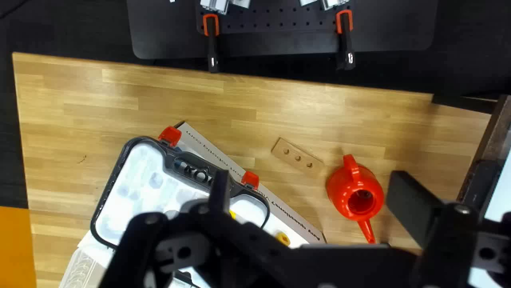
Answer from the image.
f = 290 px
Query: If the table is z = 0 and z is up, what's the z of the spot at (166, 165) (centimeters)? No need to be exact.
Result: 15 centimeters
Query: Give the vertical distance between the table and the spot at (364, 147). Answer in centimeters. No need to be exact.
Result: 0 centimeters
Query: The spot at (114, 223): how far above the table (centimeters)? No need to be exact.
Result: 15 centimeters
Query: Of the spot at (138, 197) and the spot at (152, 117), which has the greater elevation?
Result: the spot at (138, 197)
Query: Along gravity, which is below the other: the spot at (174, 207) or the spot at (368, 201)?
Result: the spot at (368, 201)
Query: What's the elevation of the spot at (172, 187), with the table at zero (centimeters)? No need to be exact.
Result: 16 centimeters
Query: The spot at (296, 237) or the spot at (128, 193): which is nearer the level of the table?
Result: the spot at (296, 237)
